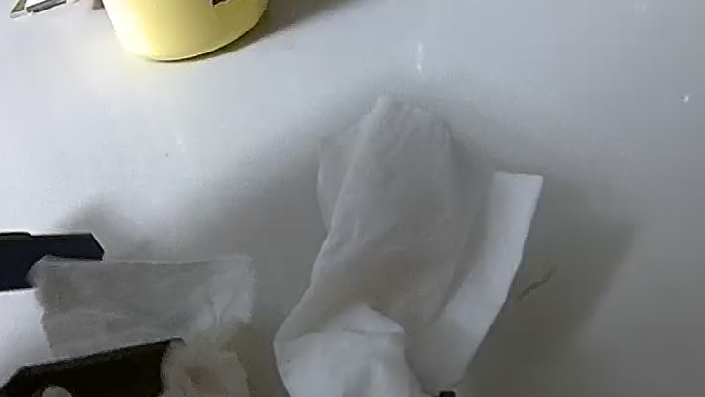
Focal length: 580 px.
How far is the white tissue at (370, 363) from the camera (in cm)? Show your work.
True size: about 3.9 cm
Edge pixels: (276, 337), (454, 386)
Size in the image = sqrt((454 - 276)^2 + (386 - 337)^2) = 185 px
Depth = focal length * true size / size in the image = 580 * 3.9 / 185 = 12.2 cm
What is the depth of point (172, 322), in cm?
14.8
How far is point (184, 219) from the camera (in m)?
0.192
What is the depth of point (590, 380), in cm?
16.1
